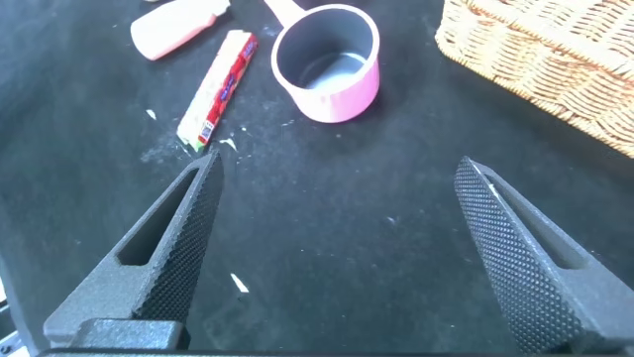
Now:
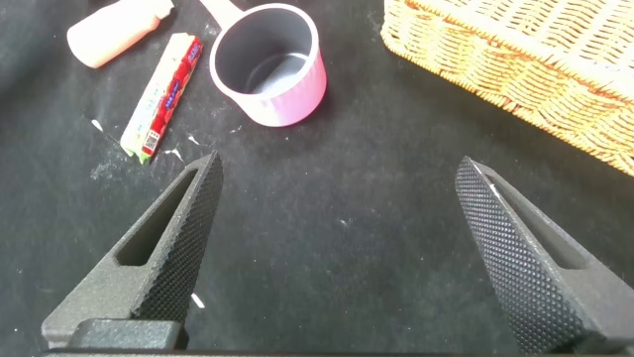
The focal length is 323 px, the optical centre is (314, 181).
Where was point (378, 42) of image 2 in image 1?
[433, 46]
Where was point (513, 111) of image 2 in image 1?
[569, 120]
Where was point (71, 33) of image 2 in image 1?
[134, 27]
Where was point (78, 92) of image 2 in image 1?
[137, 81]
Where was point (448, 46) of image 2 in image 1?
[507, 52]
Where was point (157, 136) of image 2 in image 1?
[211, 126]
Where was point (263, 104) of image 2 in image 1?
[321, 100]
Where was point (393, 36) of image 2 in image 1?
[448, 40]
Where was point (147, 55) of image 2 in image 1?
[203, 49]
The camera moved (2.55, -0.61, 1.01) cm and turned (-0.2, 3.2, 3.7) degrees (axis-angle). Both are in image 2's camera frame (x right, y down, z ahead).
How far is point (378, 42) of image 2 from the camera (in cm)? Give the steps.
Match in image 1: (433, 46)
Lens distortion: small
With the camera's turn undone = (433, 46) rotated by (0.2, -3.2, -3.7) degrees = (404, 40)
Disparity in x = 404 − 378 = 26 px
Pixels from centre = 404 − 314 = 90 px
Depth = (focal length × move right − pixels from centre × move ahead) ÷ disparity = (323 × 2.55 − 90 × 1.01) ÷ 26 = (823.65 − 90.9) ÷ 26 = 732.75 ÷ 26 = 28.2 cm
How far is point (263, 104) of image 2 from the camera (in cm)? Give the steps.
Match in image 1: (321, 100)
Lens distortion: small
With the camera's turn undone = (321, 100) rotated by (0.2, -3.2, -3.7) degrees = (298, 99)
Disparity in x = 298 − 263 = 35 px
Pixels from centre = 298 − 314 = -16 px
Depth = (focal length × move right − pixels from centre × move ahead) ÷ disparity = (323 × 2.55 − (-16) × 1.01) ÷ 35 = (823.65 − (-16.16)) ÷ 35 = 839.81 ÷ 35 = 24.0 cm
